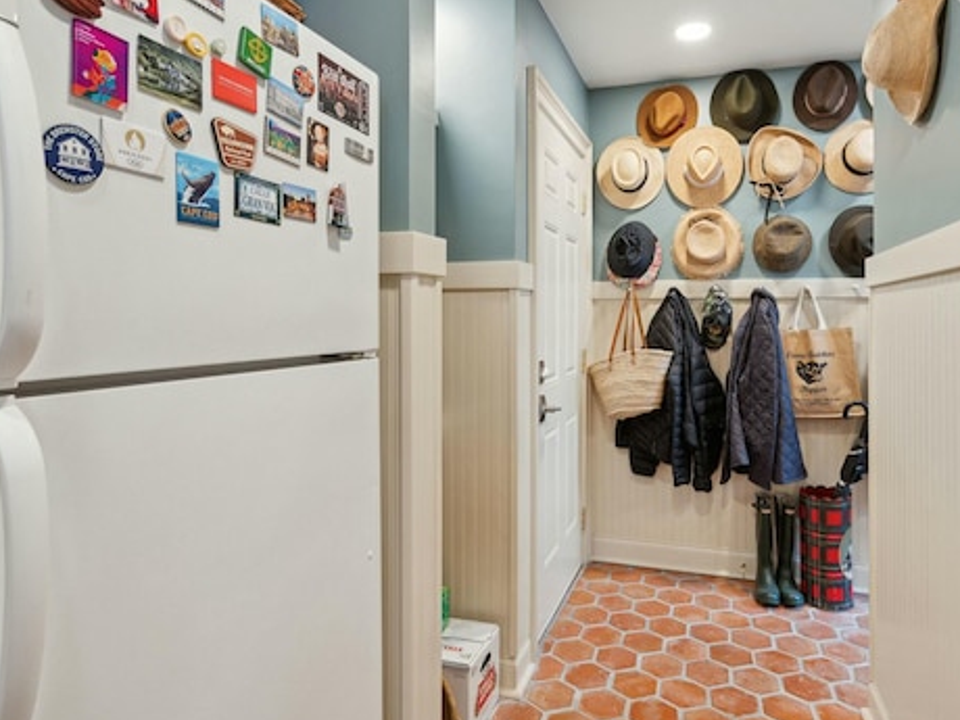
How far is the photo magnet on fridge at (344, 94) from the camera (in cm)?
102.3
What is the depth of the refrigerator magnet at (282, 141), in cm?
87.3
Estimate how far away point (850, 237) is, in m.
2.646
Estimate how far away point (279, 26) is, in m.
0.873
